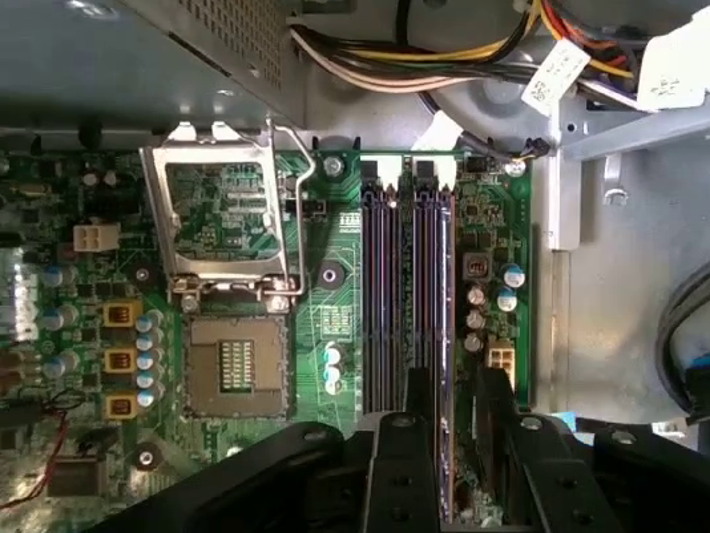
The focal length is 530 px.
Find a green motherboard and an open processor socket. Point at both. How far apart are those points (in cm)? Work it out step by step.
Green motherboard: at (335, 302), depth ≈ 21.0 cm
Open processor socket: at (234, 360), depth ≈ 21.0 cm
Offset in the image plane ≈ 4.7 cm
Depth offset = 21.0 - 21.0 = 0.0 cm
Distance = √(offset in the image plane² + depth offset²) = √(4.7² + 0.0²) = 4.7 cm
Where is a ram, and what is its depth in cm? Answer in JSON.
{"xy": [443, 302], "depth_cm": 19.8}
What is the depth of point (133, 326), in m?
0.206
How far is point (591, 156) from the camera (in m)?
0.183
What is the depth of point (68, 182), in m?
0.206
